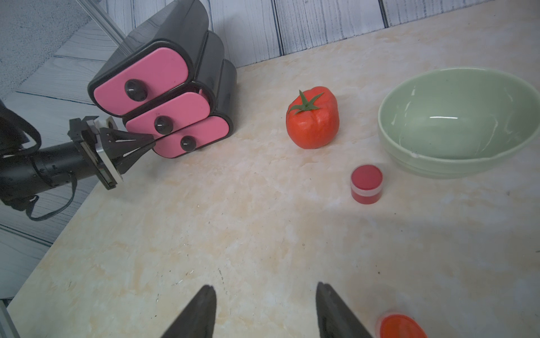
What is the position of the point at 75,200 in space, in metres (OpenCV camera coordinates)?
(-0.540, 0.056, 0.532)

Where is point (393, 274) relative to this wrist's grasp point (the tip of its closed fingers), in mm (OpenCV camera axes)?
(122, 35, 87)

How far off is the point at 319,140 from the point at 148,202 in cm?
36.2

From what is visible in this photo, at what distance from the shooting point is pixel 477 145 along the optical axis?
0.619 feet

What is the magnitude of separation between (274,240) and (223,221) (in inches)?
3.60

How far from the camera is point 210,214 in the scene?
1.020ft

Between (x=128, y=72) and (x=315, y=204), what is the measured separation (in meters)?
0.33

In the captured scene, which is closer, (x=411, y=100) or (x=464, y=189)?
(x=464, y=189)

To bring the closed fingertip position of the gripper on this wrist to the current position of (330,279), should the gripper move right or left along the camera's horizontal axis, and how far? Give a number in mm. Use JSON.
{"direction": "right", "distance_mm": 68}

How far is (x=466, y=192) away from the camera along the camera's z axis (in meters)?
0.19

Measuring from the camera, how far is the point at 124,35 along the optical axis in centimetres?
60.6

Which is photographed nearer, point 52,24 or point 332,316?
point 332,316

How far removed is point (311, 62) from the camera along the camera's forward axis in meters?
0.41

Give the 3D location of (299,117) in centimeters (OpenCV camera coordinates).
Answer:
(4.4, -7.6, 24.9)

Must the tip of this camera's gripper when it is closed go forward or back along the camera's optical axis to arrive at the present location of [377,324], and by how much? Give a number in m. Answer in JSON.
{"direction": "forward", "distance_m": 0.060}

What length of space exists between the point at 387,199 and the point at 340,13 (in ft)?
1.23

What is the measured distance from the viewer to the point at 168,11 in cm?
32.6

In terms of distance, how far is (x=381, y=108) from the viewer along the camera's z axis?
0.668 feet

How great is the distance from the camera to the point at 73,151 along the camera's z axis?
28.8 cm

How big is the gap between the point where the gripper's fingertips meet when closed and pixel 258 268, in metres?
0.15

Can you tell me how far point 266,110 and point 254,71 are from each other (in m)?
0.17

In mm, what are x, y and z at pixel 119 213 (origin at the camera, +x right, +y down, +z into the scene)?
(-326, 70, 418)

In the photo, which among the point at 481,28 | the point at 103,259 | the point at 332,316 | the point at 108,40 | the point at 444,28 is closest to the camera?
the point at 332,316

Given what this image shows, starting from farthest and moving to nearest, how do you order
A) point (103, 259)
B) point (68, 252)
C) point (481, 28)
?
point (68, 252) > point (103, 259) > point (481, 28)

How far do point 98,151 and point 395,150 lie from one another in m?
0.40

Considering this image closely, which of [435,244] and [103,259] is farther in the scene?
[103,259]

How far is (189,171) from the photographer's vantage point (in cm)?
38.9
